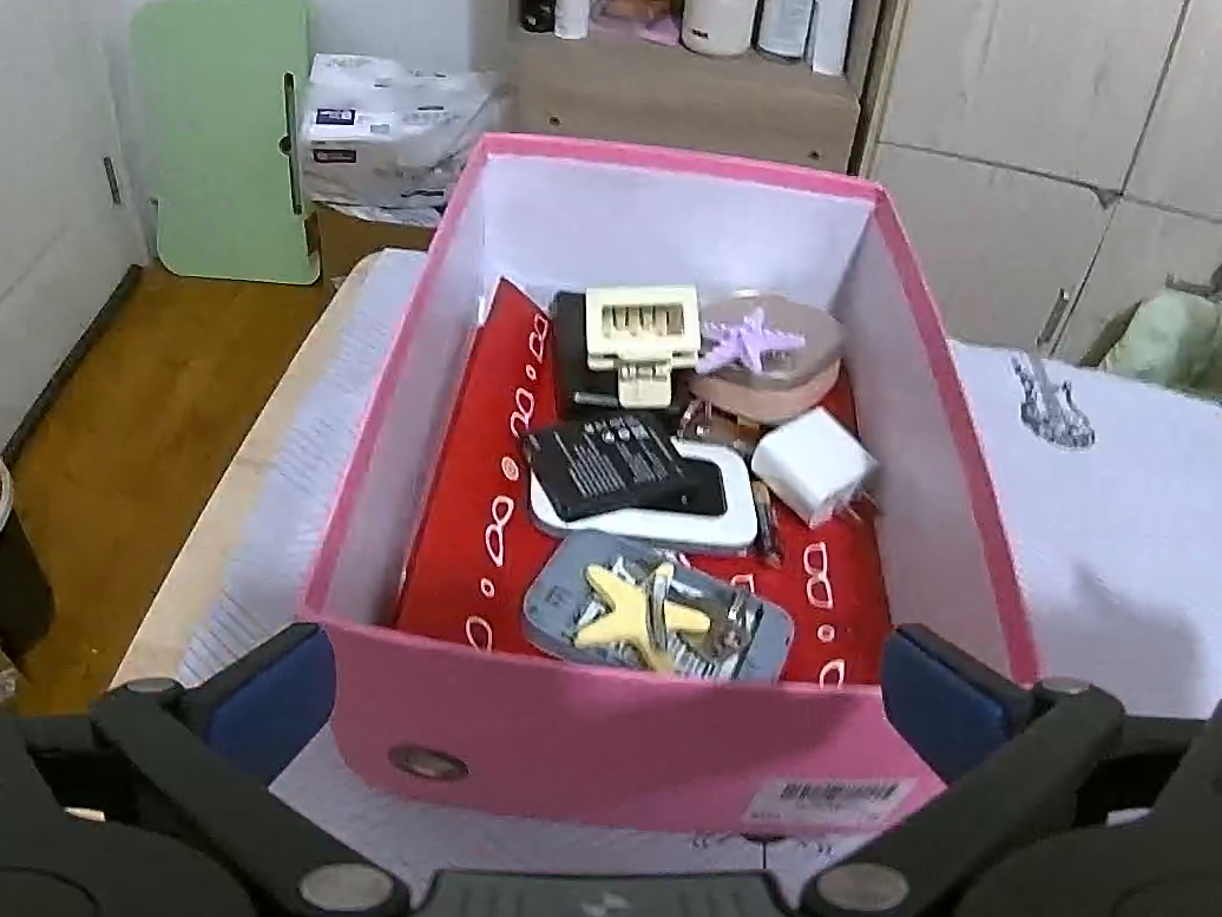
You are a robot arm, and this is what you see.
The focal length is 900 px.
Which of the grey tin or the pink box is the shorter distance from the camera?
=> the pink box
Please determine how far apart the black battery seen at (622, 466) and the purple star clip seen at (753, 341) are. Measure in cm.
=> 9.2 cm
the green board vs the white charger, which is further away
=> the green board
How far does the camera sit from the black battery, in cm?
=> 38.1 cm
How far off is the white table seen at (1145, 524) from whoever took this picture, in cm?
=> 42.9 cm
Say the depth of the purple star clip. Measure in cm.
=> 41.9 cm
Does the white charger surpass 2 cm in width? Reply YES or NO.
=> YES
